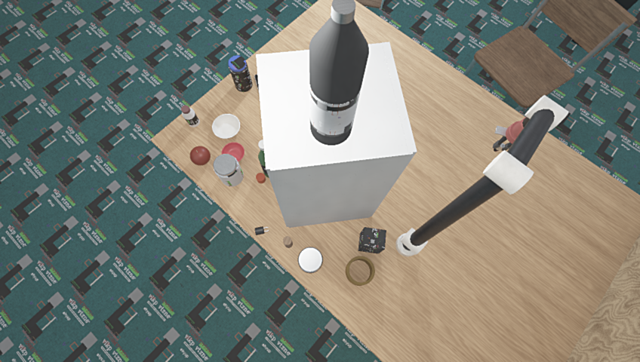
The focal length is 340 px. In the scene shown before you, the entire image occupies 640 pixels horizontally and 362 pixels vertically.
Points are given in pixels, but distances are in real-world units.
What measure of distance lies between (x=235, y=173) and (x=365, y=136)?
0.601m

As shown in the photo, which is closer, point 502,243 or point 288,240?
point 288,240

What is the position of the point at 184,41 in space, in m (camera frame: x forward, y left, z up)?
(2.536, 1.013, 1.041)

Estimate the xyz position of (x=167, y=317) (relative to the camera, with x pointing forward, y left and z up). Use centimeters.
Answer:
(189.9, 85.6, -76.3)

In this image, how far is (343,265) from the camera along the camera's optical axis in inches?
45.94

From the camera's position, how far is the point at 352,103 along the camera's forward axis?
0.567m

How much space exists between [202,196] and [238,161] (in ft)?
3.267

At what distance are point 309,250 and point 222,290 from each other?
1.042 metres

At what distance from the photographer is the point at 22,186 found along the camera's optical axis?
213.5 cm

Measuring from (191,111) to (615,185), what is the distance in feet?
5.328

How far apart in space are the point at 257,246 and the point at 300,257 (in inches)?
37.90

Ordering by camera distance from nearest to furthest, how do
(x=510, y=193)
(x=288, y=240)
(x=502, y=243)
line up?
(x=510, y=193) < (x=288, y=240) < (x=502, y=243)

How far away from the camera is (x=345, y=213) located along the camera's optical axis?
1.118m

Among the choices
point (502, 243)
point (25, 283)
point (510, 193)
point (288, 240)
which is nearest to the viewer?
point (510, 193)

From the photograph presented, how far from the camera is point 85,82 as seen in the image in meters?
2.400

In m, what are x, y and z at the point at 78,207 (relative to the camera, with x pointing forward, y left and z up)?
(2.097, 1.496, -0.166)

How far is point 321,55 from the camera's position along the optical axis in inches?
18.49

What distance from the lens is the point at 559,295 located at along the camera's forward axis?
1148mm

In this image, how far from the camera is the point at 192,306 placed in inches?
75.60

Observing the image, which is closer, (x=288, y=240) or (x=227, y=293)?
(x=288, y=240)

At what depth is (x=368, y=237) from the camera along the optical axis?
1.085 meters

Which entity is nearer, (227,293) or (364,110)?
(364,110)

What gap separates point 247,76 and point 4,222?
1909 mm
